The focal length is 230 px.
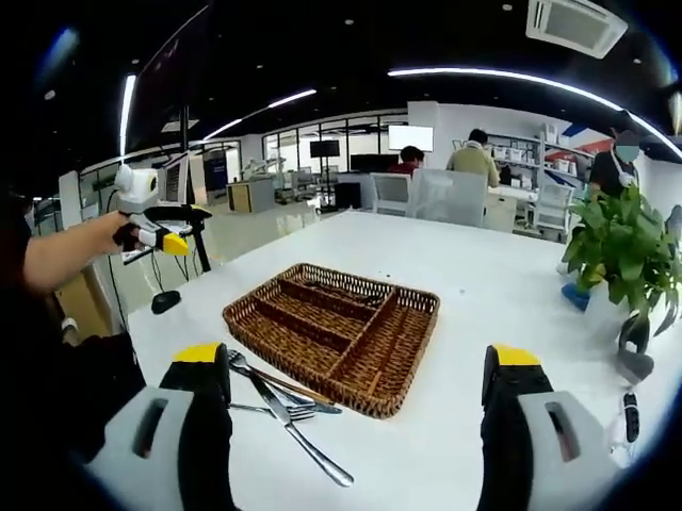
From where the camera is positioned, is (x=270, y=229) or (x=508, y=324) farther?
(x=270, y=229)

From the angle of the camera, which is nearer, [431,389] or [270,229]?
[431,389]

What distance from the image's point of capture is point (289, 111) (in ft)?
17.374

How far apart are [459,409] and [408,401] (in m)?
0.078

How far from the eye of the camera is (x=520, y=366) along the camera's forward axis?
66 millimetres

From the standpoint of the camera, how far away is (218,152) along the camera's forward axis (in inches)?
206.24

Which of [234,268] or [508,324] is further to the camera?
[234,268]

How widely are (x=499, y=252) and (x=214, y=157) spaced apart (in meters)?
6.863

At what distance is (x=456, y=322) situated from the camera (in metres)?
0.425

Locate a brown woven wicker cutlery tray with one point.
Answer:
[336,329]

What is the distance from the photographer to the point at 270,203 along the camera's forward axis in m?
5.323

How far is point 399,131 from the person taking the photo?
2937 mm

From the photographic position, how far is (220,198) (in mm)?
5537

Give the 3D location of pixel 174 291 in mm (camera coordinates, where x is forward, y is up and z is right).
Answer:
(478, -122, -504)

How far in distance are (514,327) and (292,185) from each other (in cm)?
596.9

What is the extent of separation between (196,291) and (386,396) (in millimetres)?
568

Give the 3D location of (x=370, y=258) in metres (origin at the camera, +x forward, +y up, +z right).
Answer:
(0.708, -0.032, 0.055)

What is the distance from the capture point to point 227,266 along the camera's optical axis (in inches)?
26.39
